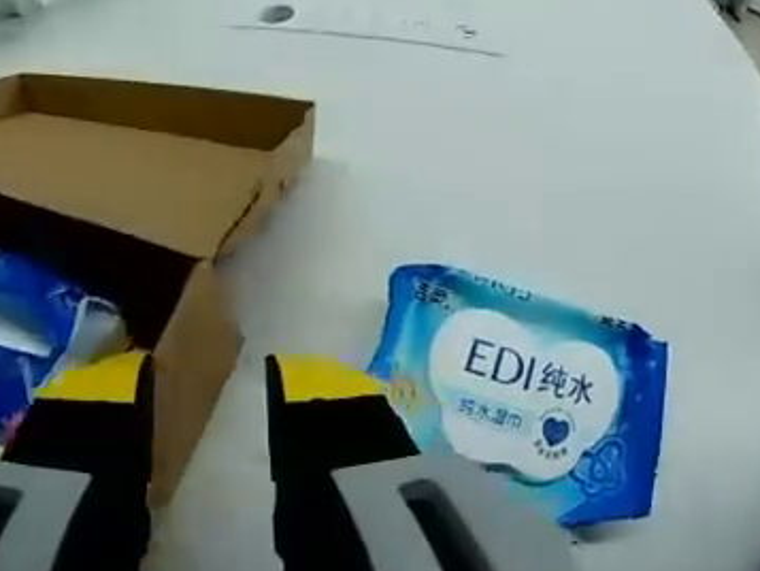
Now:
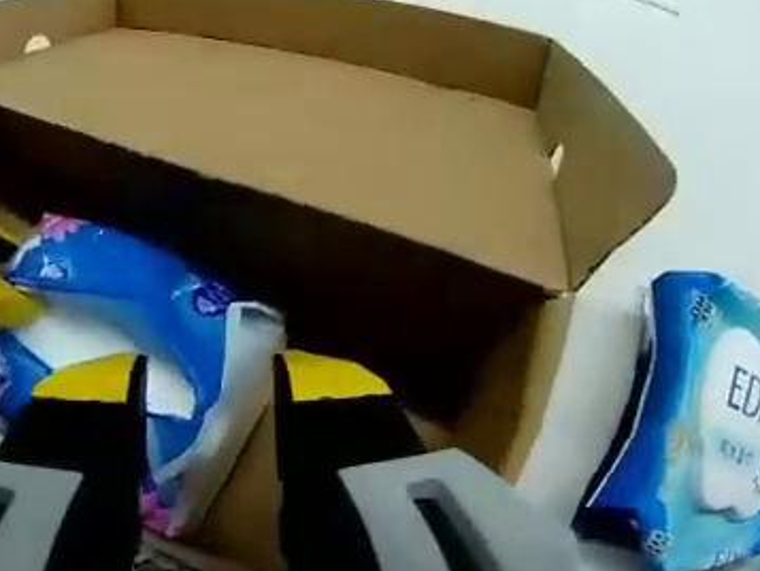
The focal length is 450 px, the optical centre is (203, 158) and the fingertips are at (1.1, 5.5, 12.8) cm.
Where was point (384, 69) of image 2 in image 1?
[192, 136]
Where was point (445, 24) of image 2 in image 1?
[233, 101]
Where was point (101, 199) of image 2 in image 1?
out of view
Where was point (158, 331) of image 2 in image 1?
[39, 317]
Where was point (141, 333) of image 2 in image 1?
[28, 318]
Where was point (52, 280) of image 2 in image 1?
out of view
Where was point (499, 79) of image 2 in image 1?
[262, 136]
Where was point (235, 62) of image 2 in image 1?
[90, 138]
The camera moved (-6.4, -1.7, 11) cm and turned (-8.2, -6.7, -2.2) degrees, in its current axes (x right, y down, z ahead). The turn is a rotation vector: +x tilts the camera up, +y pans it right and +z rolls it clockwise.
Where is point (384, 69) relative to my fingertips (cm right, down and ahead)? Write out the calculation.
Same point in image 1: (192, 136)
Lens distortion: too large to triangulate
Depth ≈ 23.1 cm
Right of the camera ≈ 10.0 cm
Down from the camera ≈ -4.9 cm
From the fingertips = (right, down, depth) - fingertips = (10.0, -4.9, 23.1) - (1.1, 5.5, 12.8) = (8.9, -10.4, 10.3) cm
Between the fingers? no
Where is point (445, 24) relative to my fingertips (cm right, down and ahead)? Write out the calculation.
Same point in image 1: (233, 101)
Lens distortion: too large to triangulate
Depth ≈ 20.1 cm
Right of the camera ≈ 12.5 cm
Down from the camera ≈ -6.9 cm
From the fingertips = (right, down, depth) - fingertips = (12.5, -6.9, 20.1) - (1.1, 5.5, 12.8) = (11.4, -12.4, 7.3) cm
Between the fingers? no
